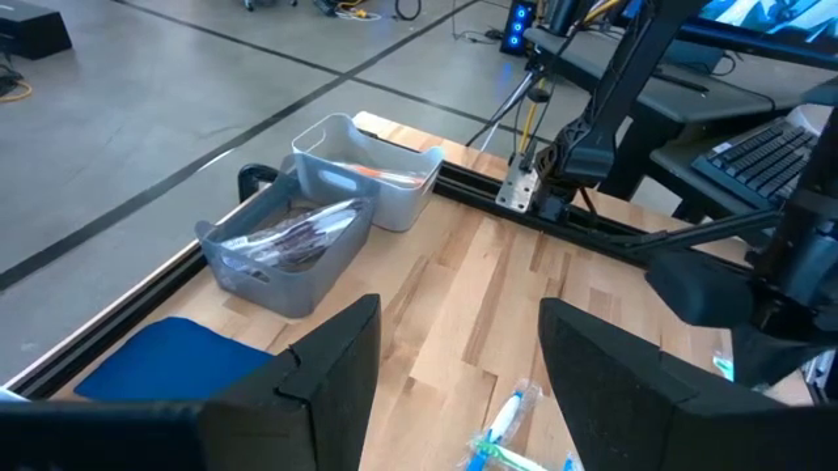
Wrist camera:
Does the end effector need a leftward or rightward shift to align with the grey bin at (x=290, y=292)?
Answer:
left
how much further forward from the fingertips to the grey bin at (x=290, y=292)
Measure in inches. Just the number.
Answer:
11.6
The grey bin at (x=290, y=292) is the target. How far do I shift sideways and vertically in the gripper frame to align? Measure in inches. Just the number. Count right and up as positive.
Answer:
(-5.8, -5.7)
